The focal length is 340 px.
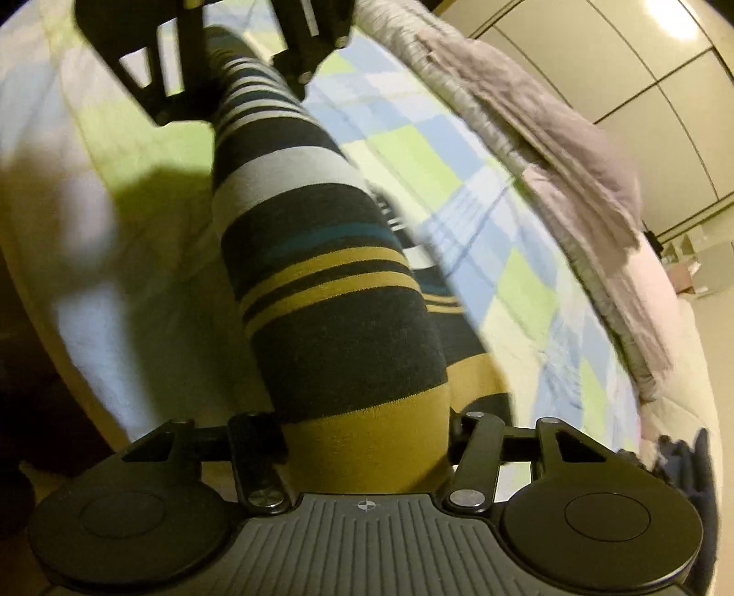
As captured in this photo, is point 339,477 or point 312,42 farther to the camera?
point 312,42

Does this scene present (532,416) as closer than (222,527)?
No

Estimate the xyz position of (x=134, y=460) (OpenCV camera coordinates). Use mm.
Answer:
(-55, 34, 63)

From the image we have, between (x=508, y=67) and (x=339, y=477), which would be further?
(x=508, y=67)

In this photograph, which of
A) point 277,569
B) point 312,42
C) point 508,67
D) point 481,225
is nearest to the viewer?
point 277,569

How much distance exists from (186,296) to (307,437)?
0.395ft

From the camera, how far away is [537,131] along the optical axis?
23.97 inches

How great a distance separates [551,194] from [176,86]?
73.2cm

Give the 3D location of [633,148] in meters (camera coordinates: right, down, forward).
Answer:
(1.641, -1.034, 1.385)

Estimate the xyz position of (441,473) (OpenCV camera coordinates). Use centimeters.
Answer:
(2.1, 4.3, 8.7)

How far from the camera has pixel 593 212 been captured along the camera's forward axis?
2.061 ft

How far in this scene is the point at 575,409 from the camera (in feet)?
1.309

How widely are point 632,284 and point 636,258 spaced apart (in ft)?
0.319

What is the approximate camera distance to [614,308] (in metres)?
0.679

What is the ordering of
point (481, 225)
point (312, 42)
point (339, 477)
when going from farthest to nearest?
point (481, 225)
point (312, 42)
point (339, 477)

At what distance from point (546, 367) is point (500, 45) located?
213.6 cm

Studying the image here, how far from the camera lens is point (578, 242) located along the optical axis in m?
0.648

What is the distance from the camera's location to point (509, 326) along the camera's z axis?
0.348m

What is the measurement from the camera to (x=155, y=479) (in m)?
0.054

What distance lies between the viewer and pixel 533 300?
41.9cm

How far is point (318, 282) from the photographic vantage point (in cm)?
9.5

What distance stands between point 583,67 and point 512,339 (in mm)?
2110

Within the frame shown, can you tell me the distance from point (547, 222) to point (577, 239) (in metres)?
0.086
